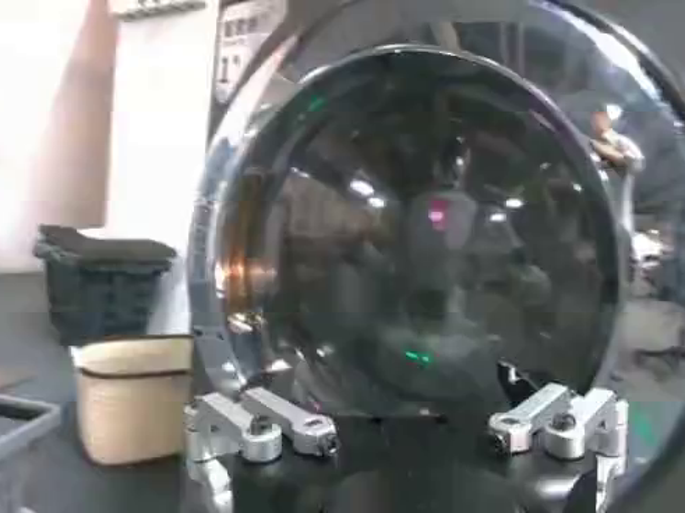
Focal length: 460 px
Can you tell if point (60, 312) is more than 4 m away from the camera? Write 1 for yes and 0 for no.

0

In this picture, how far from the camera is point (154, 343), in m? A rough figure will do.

Estimated at 1.28 m.

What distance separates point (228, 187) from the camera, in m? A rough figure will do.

The camera is 0.52 m from point (228, 187).

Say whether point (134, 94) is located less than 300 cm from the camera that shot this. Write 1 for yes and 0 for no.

1

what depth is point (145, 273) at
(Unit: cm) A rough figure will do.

The depth is 175 cm.

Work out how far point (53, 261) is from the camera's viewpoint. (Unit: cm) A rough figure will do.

It's roughly 174 cm from the lens.

